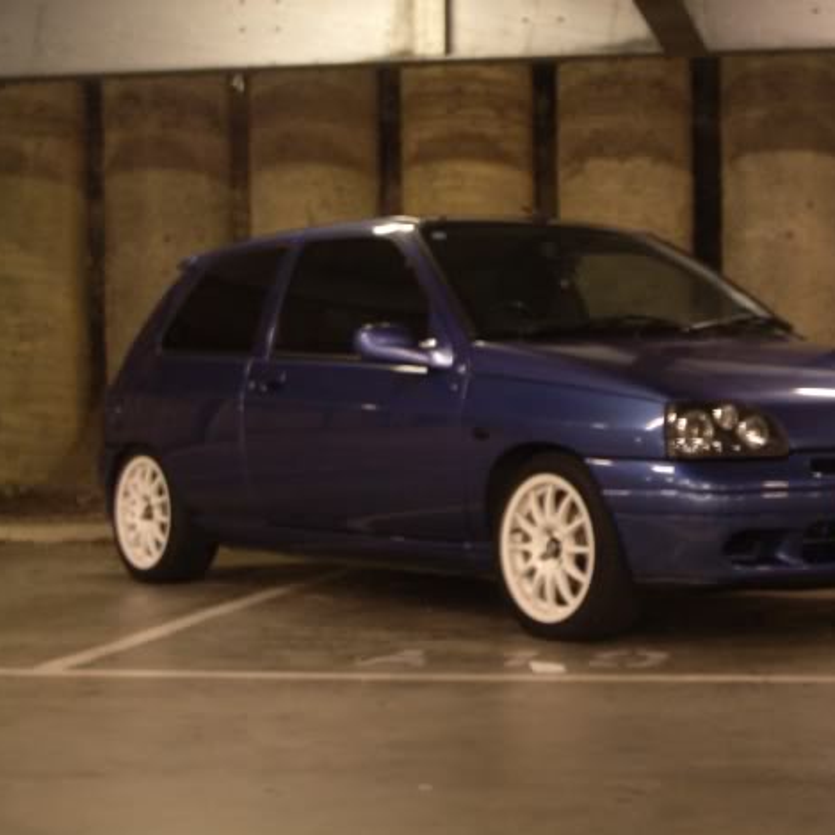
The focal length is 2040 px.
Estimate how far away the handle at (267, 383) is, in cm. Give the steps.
Opposite edges: (248, 385), (286, 381)
Physical span ≈ 13.1 cm
Apparent span = sqrt((286 - 248)^2 + (385 - 381)^2) = 38 px
Depth = focal length * physical span / apparent span = 2040 * 13.1 / 38 = 703.3 cm
